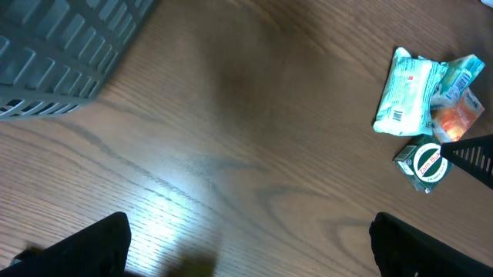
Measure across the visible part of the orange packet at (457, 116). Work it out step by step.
Actual span ≈ 8.3 cm
Edge pixels: (434, 135), (478, 101)
Span in the image = √((478 - 434)² + (135 - 101)²) = 56 px
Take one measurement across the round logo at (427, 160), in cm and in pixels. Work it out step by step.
Actual span ≈ 5.5 cm
Edge pixels: (421, 146), (437, 180)
Span in the image = √((437 - 421)² + (180 - 146)²) = 38 px
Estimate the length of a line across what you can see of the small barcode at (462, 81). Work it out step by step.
Actual span ≈ 2.7 cm
Edge pixels: (456, 89), (470, 73)
Span in the image = √((470 - 456)² + (89 - 73)²) = 21 px
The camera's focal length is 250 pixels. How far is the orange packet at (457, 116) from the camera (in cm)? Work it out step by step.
Depth = focal length · actual span / span in the image = 250 · 8.3 / 56 = 37.1 cm
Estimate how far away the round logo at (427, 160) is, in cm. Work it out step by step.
Depth = focal length · actual span / span in the image = 250 · 5.5 / 38 = 36.2 cm
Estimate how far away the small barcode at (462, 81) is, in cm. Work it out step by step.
Depth = focal length · actual span / span in the image = 250 · 2.7 / 21 = 32.1 cm
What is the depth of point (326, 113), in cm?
35.4
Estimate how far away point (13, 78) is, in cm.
15.8
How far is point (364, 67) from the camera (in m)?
0.362
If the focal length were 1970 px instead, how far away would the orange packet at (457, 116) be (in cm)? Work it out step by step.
Depth = focal length · actual span / span in the image = 1970 · 8.3 / 56 = 292.0 cm
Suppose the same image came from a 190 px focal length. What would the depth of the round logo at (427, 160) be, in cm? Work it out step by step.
Depth = focal length · actual span / span in the image = 190 · 5.5 / 38 = 27.5 cm
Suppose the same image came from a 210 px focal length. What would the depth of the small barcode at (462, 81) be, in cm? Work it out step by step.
Depth = focal length · actual span / span in the image = 210 · 2.7 / 21 = 27.0 cm
